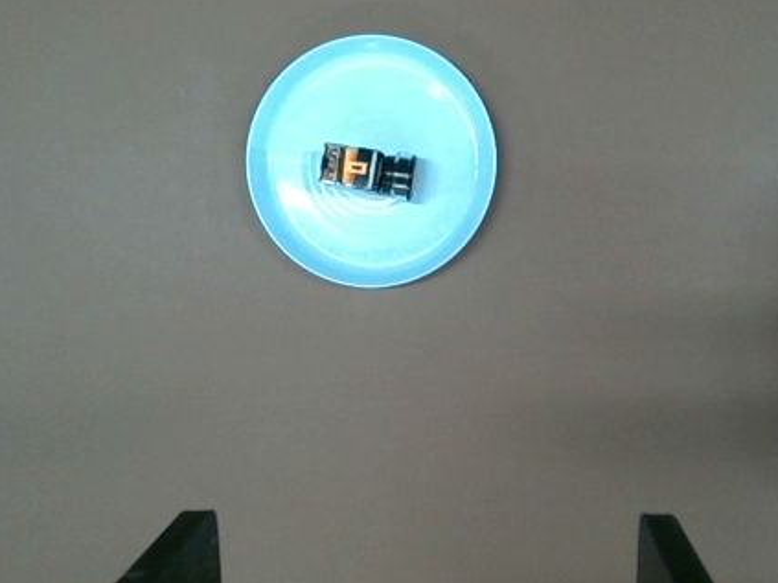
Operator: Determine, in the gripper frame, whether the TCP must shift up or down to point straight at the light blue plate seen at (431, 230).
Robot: up
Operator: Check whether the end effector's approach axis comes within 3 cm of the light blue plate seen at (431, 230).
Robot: no
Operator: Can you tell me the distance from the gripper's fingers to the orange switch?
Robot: 37.5 cm
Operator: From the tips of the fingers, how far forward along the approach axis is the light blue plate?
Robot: 38.3 cm
